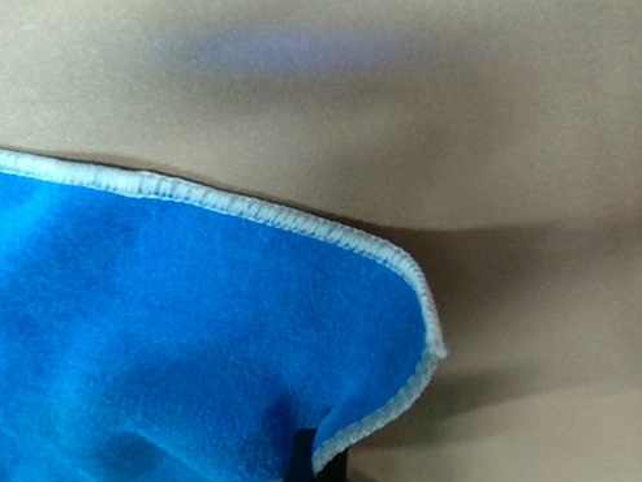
[request] Depth of the point at (x=1, y=116) from the viewer?
[reply] 138 mm
[request] Which one is farther, camera-wise: the point at (x=448, y=150) or the point at (x=119, y=399)?
[reply] The point at (x=119, y=399)
[request] Nearer to camera: the point at (x=12, y=209), or the point at (x=137, y=60)?
[reply] The point at (x=137, y=60)
